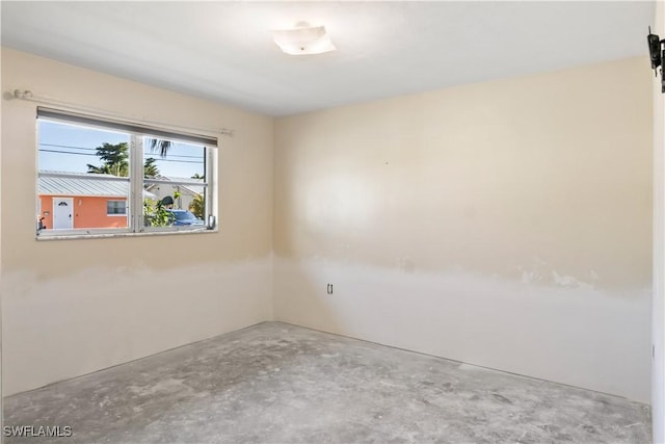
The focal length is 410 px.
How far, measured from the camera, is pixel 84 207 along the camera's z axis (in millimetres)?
3426

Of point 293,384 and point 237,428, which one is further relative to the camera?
point 293,384

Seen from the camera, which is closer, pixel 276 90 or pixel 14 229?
pixel 14 229

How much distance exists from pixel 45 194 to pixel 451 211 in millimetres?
3370

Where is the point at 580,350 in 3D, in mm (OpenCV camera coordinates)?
(1903, 989, 3160)

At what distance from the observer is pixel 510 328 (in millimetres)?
3469

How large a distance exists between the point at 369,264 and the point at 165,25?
281 cm

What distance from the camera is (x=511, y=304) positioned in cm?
346

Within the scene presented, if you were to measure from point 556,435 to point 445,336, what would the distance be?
4.52ft

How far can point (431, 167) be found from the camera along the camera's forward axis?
12.7 ft

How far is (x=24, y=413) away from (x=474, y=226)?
142 inches

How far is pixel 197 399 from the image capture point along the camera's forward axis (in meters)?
2.91

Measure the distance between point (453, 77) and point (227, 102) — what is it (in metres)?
2.30

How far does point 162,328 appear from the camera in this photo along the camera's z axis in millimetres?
3920

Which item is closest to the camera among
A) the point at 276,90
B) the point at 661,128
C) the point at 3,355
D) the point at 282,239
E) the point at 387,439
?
the point at 661,128

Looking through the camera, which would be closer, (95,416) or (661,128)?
(661,128)

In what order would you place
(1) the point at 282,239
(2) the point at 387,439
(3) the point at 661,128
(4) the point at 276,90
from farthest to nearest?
(1) the point at 282,239, (4) the point at 276,90, (2) the point at 387,439, (3) the point at 661,128

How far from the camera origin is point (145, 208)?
3857 millimetres

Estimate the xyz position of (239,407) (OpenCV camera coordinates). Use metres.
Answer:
(-0.64, 1.27, 2.82)

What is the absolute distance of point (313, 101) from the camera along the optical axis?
4.27m

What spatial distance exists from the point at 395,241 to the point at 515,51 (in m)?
1.97

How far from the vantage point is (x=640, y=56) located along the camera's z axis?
2918 millimetres

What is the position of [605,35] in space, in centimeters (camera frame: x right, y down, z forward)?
(174, -119, 262)
